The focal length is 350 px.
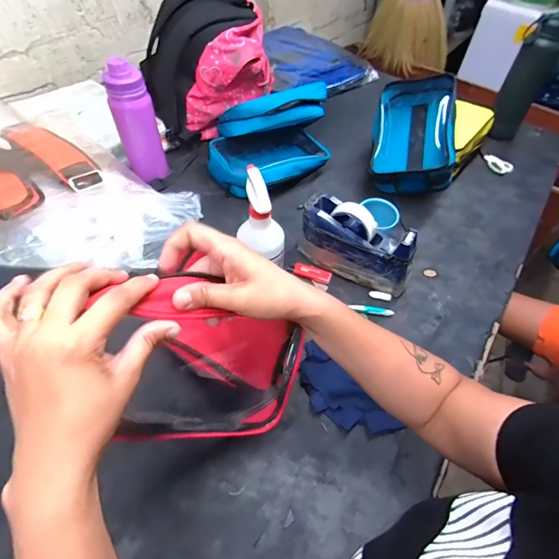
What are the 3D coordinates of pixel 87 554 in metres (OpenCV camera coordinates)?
(-0.112, 0.161, 0.215)

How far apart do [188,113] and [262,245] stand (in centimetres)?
46.0

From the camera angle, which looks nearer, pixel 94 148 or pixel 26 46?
pixel 94 148

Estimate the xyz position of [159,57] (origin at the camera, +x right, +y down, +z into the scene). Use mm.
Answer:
(-268, -502, 806)

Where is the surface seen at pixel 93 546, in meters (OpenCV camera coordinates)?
(-0.111, 0.161, 0.220)

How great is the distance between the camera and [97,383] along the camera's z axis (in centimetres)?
22.5

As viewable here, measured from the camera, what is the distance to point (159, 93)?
2.729 ft

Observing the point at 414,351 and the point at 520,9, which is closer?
the point at 414,351

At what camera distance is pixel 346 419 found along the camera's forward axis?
0.486 m

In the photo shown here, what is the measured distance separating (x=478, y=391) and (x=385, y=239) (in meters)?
0.324

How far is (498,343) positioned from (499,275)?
2.994 ft

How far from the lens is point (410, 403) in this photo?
0.348 m

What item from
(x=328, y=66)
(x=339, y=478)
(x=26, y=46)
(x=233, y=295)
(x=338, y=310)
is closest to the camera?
(x=233, y=295)

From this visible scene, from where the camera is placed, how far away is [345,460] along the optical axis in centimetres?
45.5

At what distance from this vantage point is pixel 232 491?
43.6cm

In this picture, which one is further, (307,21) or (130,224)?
(307,21)

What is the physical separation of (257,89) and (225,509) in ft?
2.895

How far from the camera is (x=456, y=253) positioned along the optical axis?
2.246 feet

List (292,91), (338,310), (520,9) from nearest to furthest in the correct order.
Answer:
(338,310) < (292,91) < (520,9)

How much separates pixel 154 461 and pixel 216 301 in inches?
10.82

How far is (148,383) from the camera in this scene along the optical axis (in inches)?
18.92

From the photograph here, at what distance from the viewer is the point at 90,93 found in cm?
89.1

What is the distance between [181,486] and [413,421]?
28.5 centimetres
